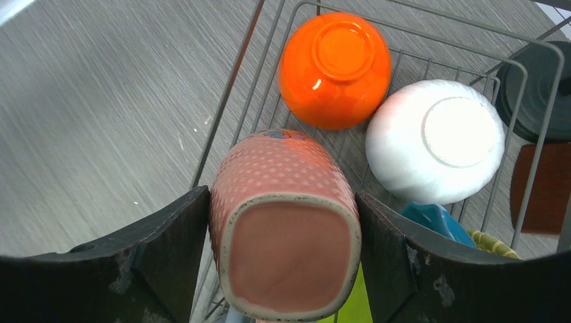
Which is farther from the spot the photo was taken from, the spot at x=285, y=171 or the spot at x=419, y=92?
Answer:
the spot at x=419, y=92
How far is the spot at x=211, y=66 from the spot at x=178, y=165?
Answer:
4.6 inches
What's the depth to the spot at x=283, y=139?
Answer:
5.6 inches
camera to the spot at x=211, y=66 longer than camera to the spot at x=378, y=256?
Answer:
yes
